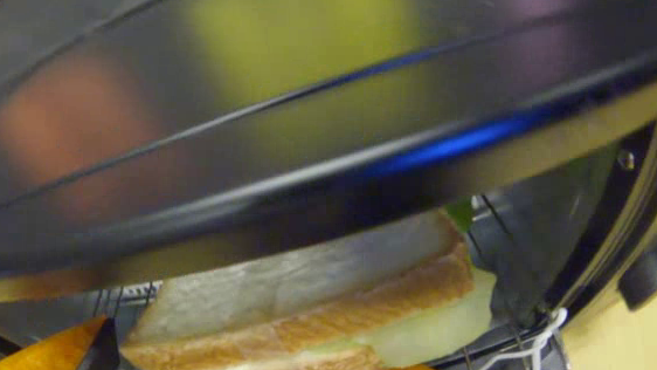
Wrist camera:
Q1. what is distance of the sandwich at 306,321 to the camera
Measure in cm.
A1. Looks like 9.2 cm.

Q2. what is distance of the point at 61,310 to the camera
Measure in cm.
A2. Looks like 14.4 cm.

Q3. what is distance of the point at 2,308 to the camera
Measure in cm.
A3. Looks like 10.6 cm.

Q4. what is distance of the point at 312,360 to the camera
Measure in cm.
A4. Looks like 9.3 cm.

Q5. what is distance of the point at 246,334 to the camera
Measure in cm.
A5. Looks like 9.1 cm.

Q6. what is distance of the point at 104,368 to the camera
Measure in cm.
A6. Looks like 10.0 cm.

